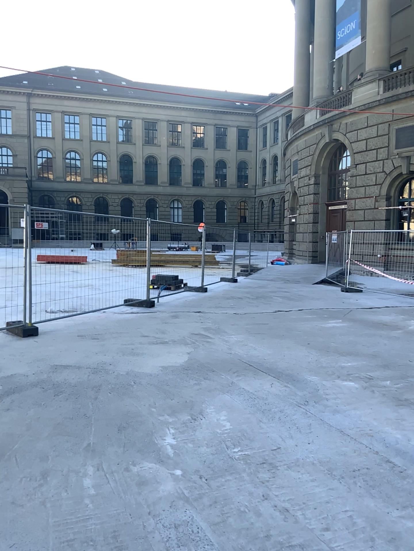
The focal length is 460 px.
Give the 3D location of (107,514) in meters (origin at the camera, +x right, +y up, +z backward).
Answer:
(-0.55, -1.38, -2.57)

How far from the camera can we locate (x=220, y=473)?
120 inches

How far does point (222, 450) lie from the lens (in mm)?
3385

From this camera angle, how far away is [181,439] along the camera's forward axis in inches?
139

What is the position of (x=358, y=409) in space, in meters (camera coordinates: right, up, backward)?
(1.41, -1.30, -4.25)

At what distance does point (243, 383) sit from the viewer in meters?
4.89

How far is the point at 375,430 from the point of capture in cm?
379

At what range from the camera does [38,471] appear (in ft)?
9.84

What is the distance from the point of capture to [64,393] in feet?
14.3

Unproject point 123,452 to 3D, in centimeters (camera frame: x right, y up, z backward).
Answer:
(-60, -132, -330)

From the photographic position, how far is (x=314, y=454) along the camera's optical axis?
335 centimetres

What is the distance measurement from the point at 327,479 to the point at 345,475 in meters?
0.14

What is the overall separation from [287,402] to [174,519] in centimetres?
205

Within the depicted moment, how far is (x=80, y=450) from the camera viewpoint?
3.31m
